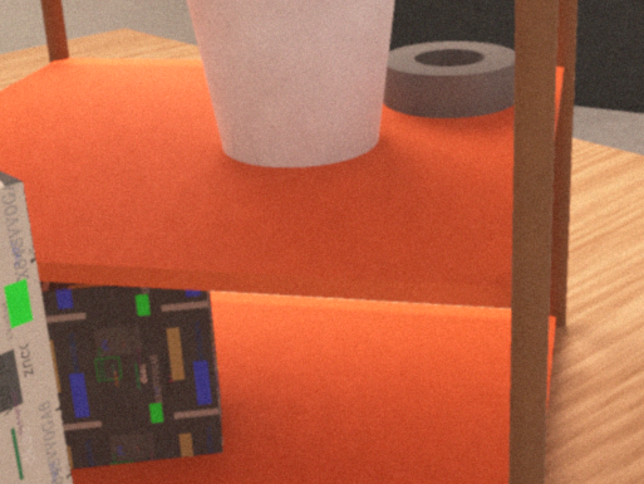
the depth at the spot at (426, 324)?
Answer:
59.8 cm
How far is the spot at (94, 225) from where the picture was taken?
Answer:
38.3 cm
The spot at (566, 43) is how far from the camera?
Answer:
53.9 cm
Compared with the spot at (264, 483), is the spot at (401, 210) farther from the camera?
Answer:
no
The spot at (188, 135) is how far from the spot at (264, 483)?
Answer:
15.2 cm
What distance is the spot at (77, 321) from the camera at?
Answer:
46.4 cm
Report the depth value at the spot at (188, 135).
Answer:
47.2 cm
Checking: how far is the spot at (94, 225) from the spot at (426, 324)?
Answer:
25.9 cm
